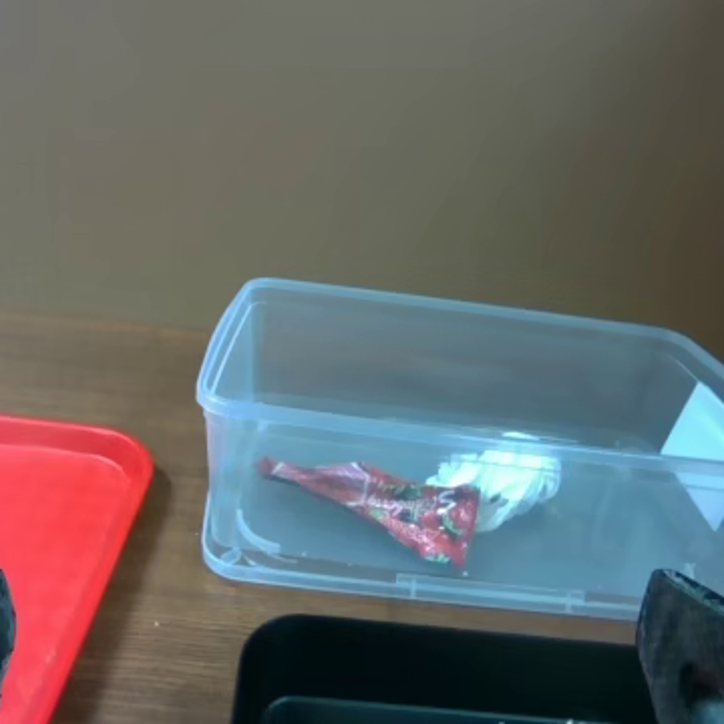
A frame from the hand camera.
### Is the crinkled red snack wrapper at x=423, y=511 less than 120 mm from where the fingers end?
A. No B. Yes
A

